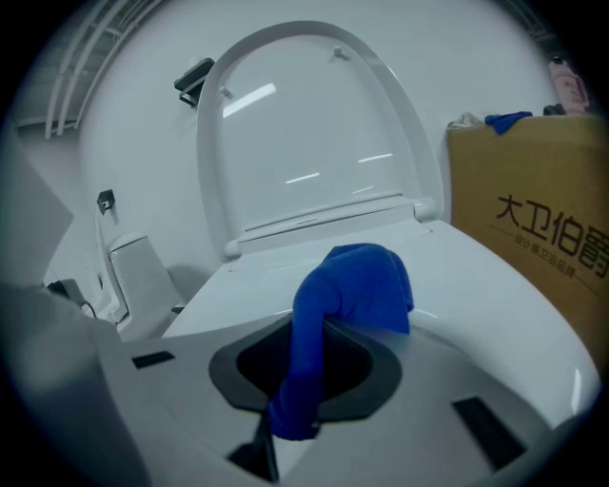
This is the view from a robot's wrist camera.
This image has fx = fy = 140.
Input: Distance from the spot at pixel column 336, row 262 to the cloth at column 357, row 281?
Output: 2.1 centimetres
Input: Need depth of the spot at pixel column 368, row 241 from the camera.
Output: 17.9 centimetres
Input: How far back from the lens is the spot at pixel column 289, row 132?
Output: 22.2 centimetres
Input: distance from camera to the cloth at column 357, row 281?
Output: 10.3 centimetres
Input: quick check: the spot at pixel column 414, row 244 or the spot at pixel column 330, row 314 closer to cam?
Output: The spot at pixel column 330, row 314
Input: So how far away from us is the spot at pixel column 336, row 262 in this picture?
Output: 10.8 centimetres
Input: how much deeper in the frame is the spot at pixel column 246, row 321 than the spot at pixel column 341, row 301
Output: 3.3 centimetres
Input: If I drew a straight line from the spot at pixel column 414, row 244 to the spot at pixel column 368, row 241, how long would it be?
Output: 5.6 centimetres
